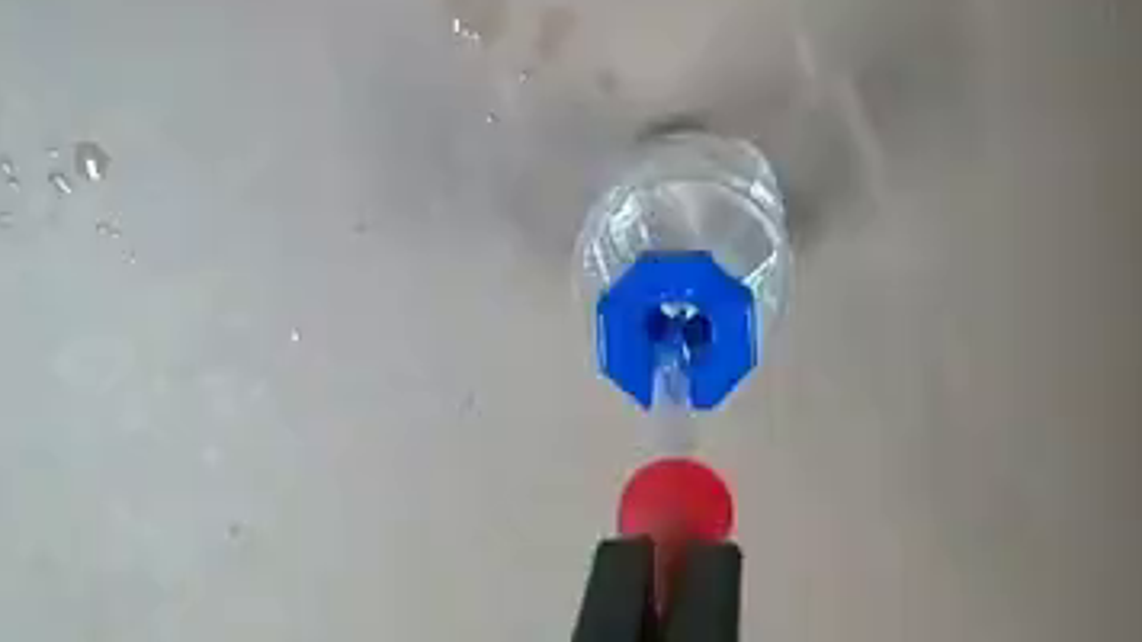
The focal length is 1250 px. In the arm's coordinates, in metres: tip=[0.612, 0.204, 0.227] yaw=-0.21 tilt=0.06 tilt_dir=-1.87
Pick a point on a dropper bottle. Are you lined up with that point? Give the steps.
Dropper bottle: pixel (672, 277)
Going straight down, the gripper lands at: (707, 323)
Gap right in the picture ≈ -0.007 m
Gap up in the picture ≈ 0.011 m
Picture right, in the arm's axes = (cos(yaw), sin(yaw)) = (cos(-0.21), sin(-0.21)) = (0.978, -0.208)
Picture up, in the arm's axes = (-sin(yaw), cos(yaw)) = (0.208, 0.978)
Move = gap right × picture right + gap up × picture up = -0.007 × (0.978, -0.208) + 0.011 × (0.208, 0.978) = (-0.005, 0.012) m
New position = tip + move = (0.612, 0.204) + (-0.005, 0.012) = (0.607, 0.216) m
Length of the move = √((-0.005)² + 0.012²) = 0.013 m
Lined up (within 0.02 m)? 0.013 < 0.02, so yes
